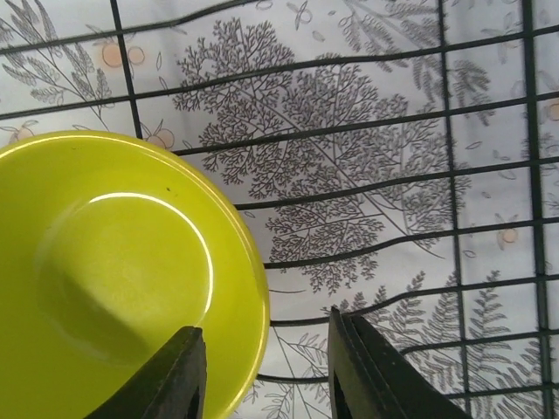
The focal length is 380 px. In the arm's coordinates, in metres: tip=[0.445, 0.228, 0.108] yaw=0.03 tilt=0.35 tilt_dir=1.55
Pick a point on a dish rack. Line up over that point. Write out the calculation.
Dish rack: at (534, 163)
Going straight down, the gripper lands at: (264, 311)
Offset right in the image ~ 0.133 m
Offset up in the image ~ 0.048 m
Image right, in the arm's axes = (cos(yaw), sin(yaw)) = (cos(0.03), sin(0.03)) = (1.000, 0.030)
Image up, in the arm's axes = (-sin(yaw), cos(yaw)) = (-0.030, 1.000)
Move = offset right * image right + offset up * image up = 0.133 * (1.000, 0.030) + 0.048 * (-0.030, 1.000) = (0.132, 0.052) m
New position = tip + move = (0.445, 0.228) + (0.132, 0.052) = (0.577, 0.280) m
Distance to move = sqrt(0.132**2 + 0.052**2) = 0.142 m
Lined up to begin with (within 0.02 m)? 0.142 >= 0.02, so no
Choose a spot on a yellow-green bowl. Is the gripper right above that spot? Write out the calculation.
Yellow-green bowl: at (89, 252)
Going straight down, the gripper lands at: (264, 311)
Offset right in the image ~ -0.076 m
Offset up in the image ~ 0.011 m
Image right, in the arm's axes = (cos(yaw), sin(yaw)) = (cos(0.03), sin(0.03)) = (1.000, 0.030)
Image up, in the arm's axes = (-sin(yaw), cos(yaw)) = (-0.030, 1.000)
Move = offset right * image right + offset up * image up = -0.076 * (1.000, 0.030) + 0.011 * (-0.030, 1.000) = (-0.076, 0.009) m
New position = tip + move = (0.445, 0.228) + (-0.076, 0.009) = (0.369, 0.237) m
Distance to move = sqrt((-0.076)**2 + 0.009**2) = 0.077 m
Lined up (within 0.02 m)? 0.077 >= 0.02, so no
